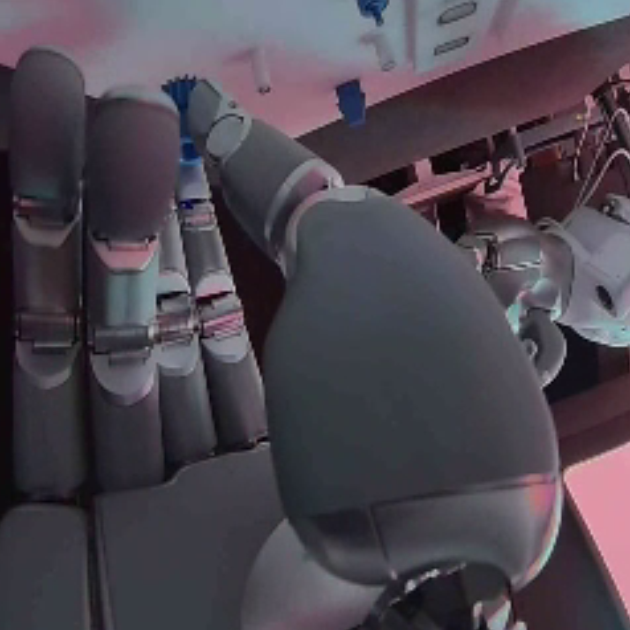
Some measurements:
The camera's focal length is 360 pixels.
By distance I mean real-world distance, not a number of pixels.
Please compute the straight-line distance between pixel (281, 41) and pixel (321, 123). Tell me briefly. Just about 13.4 cm.
Please compute the straight-line distance between pixel (202, 17) and pixel (467, 25). Tell me briefly. Just about 15.3 cm.
Please compute the straight-line distance between pixel (361, 83) and pixel (181, 19). Tell me briefly. Just about 14.9 cm.
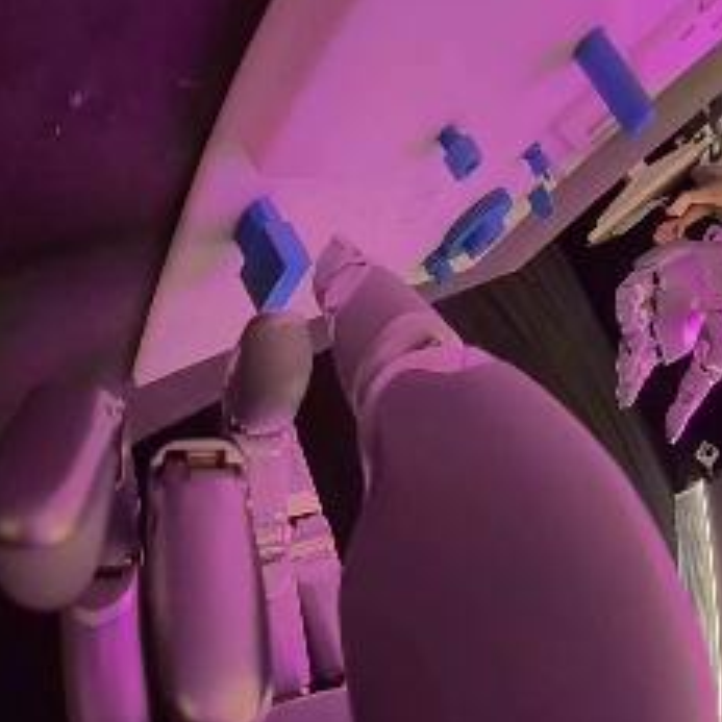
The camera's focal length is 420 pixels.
Please compute the straight-line distance between pixel (376, 54) and pixel (689, 570). Tell me briefly. Just about 264.9 cm.
Please compute the straight-line distance between pixel (720, 451) and pixel (51, 129). Tell me briefly. Just about 340.9 cm.
Please compute the straight-line distance between pixel (17, 282) and pixel (445, 145). Tell me briefly. Just about 14.3 cm.
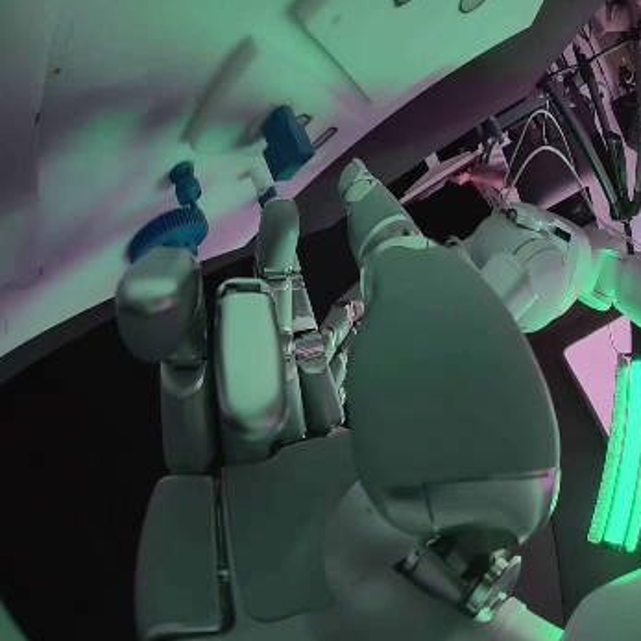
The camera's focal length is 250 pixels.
Please compute the straight-line distance between pixel (146, 183) and pixel (387, 93). Tell me briefly. Just about 15.6 cm.
Please compute the straight-line distance between pixel (307, 100) and pixel (435, 50). Tell me briefly. Just about 8.9 cm.
Please compute the straight-line distance between pixel (145, 207) and pixel (187, 169). Tell me briefly. Just about 3.4 cm.
